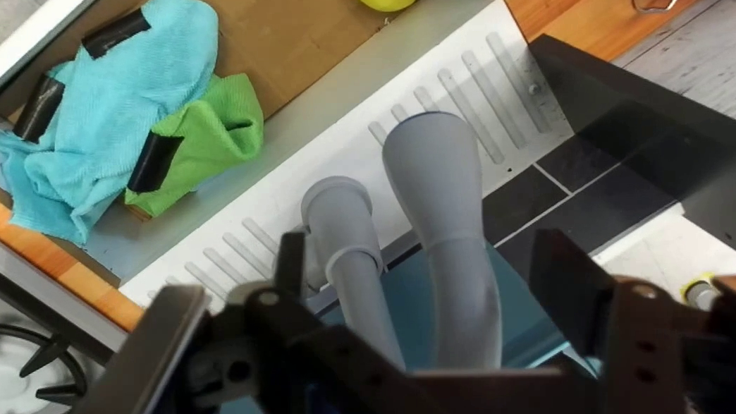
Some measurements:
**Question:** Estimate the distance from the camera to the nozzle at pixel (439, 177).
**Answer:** Approx. 17.0 cm.

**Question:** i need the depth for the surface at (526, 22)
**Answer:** Approx. 32.3 cm.

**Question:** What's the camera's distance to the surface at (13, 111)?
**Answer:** Approx. 37.0 cm.

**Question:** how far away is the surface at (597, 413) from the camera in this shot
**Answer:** Approx. 7.9 cm.

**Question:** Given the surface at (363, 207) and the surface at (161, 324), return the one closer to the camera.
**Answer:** The surface at (161, 324).

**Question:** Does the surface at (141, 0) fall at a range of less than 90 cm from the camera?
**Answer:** Yes.

